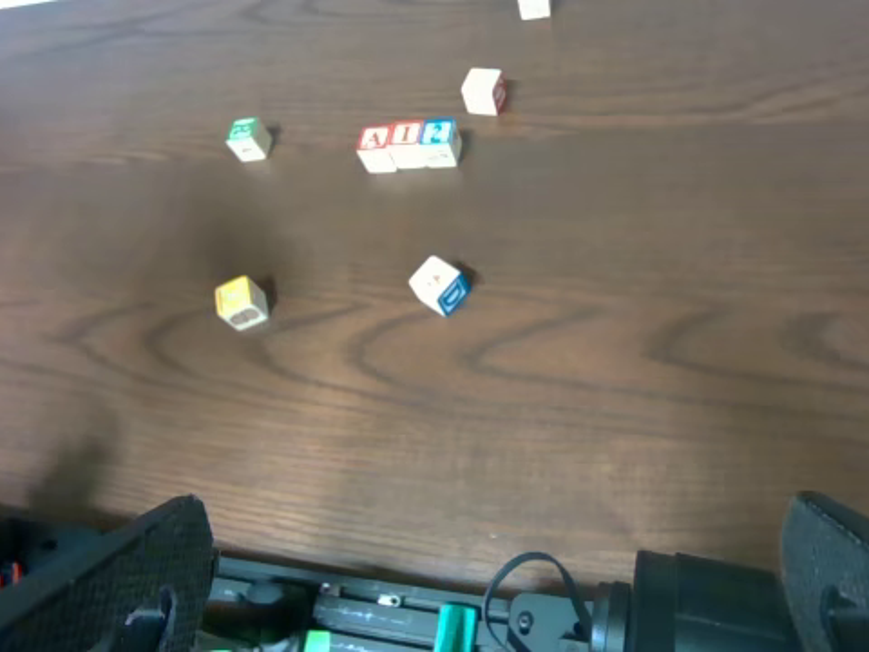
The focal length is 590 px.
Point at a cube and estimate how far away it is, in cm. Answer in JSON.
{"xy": [241, 299], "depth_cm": 49.0}
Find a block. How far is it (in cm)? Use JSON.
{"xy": [439, 281], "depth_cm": 45.4}
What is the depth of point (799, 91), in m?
0.498
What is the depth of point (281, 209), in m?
0.571
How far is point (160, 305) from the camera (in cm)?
54.9
